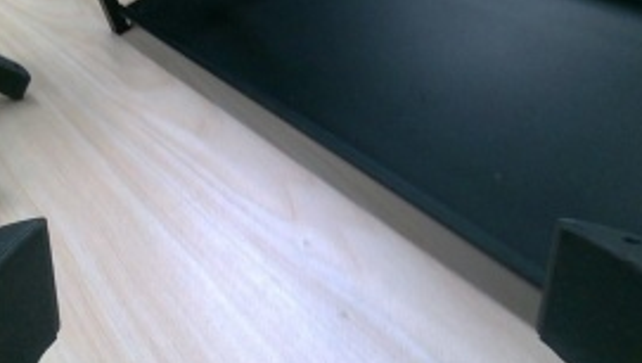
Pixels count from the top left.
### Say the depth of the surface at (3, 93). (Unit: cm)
30.7 cm

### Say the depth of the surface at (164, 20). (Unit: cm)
34.0 cm

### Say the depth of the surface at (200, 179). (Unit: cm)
26.2 cm

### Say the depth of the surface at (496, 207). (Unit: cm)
23.6 cm

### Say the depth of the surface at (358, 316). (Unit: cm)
21.0 cm

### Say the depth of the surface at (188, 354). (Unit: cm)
20.1 cm

